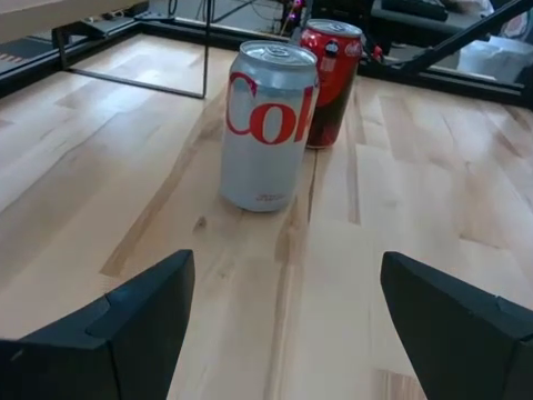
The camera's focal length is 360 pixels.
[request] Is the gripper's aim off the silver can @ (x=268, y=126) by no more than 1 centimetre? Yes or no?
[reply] No.
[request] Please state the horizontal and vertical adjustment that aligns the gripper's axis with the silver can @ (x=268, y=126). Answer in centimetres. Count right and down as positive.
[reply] [-0.2, -2.1]
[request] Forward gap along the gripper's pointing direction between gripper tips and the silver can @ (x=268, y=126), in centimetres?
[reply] 15.7
